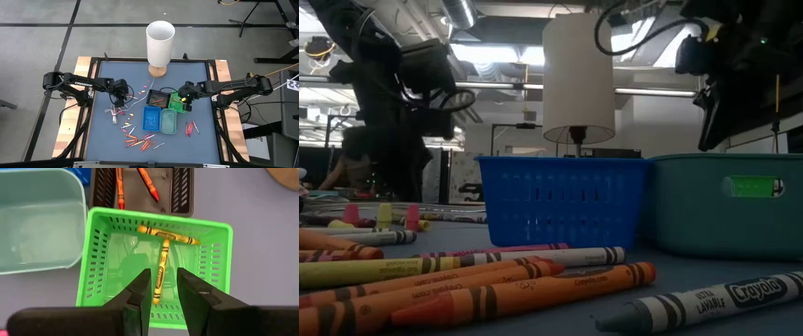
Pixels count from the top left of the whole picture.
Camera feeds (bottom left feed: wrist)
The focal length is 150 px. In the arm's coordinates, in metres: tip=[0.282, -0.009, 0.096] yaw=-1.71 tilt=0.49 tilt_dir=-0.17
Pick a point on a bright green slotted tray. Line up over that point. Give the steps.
Bright green slotted tray: pixel (219, 261)
Spot straight below the gripper: (155, 274)
Offset right in the picture ≈ 0.072 m
Offset up in the picture ≈ 0.015 m
Picture right, in the arm's axes = (cos(yaw), sin(yaw)) = (cos(-1.71), sin(-1.71)) = (-0.139, -0.990)
Picture up, in the arm's axes = (-sin(yaw), cos(yaw)) = (0.990, -0.139)
Move = offset right × picture right + offset up × picture up = 0.072 × (-0.139, -0.990) + 0.015 × (0.990, -0.139) = (0.005, -0.073) m
New position = tip + move = (0.282, -0.009) + (0.005, -0.073) = (0.287, -0.082) m
Length of the move = √(0.005² + (-0.073)²) = 0.073 m
Lined up to begin with (within 0.02 m)? 0.073 ≥ 0.02, so no
